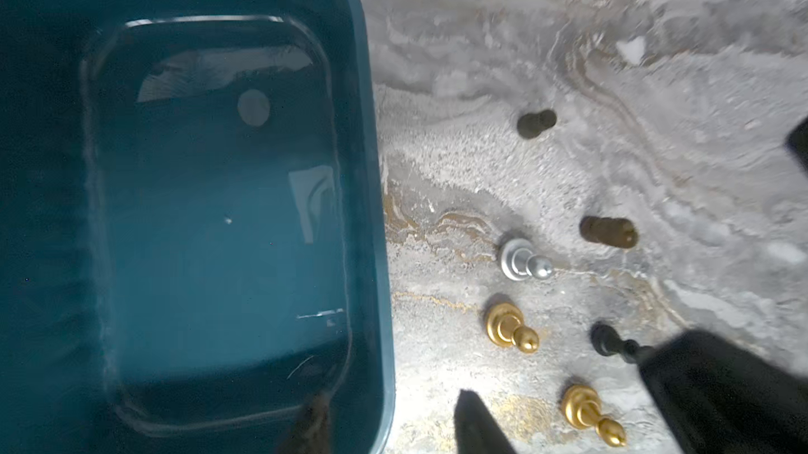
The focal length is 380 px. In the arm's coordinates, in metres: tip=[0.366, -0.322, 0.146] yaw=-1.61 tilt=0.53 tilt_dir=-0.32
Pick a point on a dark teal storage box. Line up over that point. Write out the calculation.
Dark teal storage box: at (162, 175)
Where the gripper would land: (362, 305)
Offset right in the image ≈ -0.109 m
Offset up in the image ≈ 0.068 m
Image right, in the arm's axes = (cos(yaw), sin(yaw)) = (cos(-1.61), sin(-1.61)) = (-0.039, -0.999)
Image up, in the arm's axes = (-sin(yaw), cos(yaw)) = (0.999, -0.039)
Move = offset right × image right + offset up × image up = -0.109 × (-0.039, -0.999) + 0.068 × (0.999, -0.039) = (0.072, 0.106) m
Goal = tip + move = (0.366, -0.322) + (0.072, 0.106) = (0.438, -0.216) m
Length of the move = √(0.072² + 0.106²) = 0.128 m
Lined up before the move (within 0.02 m)? 0.128 ≥ 0.02, so no
